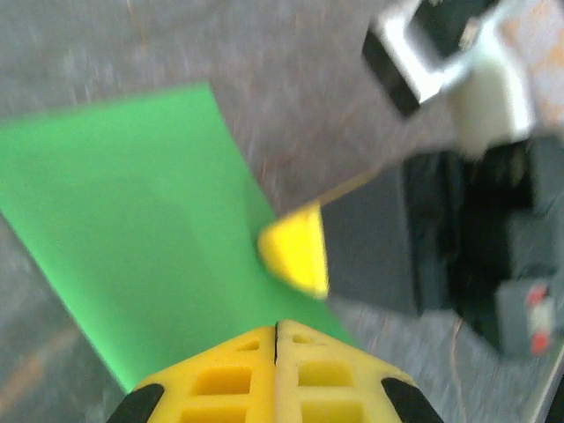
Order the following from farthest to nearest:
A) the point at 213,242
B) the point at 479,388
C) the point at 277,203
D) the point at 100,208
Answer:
the point at 479,388 → the point at 277,203 → the point at 213,242 → the point at 100,208

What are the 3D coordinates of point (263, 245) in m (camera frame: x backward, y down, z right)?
(-0.155, 0.015, -0.006)

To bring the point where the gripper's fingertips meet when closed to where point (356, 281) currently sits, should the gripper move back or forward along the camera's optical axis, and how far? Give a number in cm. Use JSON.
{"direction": "forward", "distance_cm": 3.6}

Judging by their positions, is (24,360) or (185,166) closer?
(24,360)

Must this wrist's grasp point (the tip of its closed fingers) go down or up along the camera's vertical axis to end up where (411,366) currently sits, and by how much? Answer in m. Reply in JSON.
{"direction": "down", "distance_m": 0.052}

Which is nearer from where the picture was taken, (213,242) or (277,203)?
(213,242)

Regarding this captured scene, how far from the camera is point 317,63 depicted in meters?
0.225

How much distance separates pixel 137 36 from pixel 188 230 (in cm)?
9.4

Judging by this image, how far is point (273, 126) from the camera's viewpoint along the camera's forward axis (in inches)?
7.45

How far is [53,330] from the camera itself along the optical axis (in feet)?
0.368

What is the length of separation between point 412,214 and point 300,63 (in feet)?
0.437

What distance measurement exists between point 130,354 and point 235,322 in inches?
1.66

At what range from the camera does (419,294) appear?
0.128m

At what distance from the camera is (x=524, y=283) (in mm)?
99

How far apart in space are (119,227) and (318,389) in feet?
0.334

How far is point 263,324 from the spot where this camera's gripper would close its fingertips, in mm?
62

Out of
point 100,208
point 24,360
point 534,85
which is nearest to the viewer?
point 24,360

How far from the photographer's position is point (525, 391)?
24.8 cm

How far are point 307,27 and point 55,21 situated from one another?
14.9cm

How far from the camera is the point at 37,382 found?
107 millimetres

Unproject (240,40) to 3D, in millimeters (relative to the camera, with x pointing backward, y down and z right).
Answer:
(-194, -97, -21)

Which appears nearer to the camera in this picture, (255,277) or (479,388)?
(255,277)

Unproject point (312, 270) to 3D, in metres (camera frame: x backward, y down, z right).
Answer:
(-0.132, 0.022, 0.013)

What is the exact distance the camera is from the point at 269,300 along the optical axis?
15.8cm

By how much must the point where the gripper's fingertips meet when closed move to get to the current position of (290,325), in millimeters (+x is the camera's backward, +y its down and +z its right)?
(6, -6, 2)

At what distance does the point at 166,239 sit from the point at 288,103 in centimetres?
10.8

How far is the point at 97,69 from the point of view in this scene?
0.145 meters
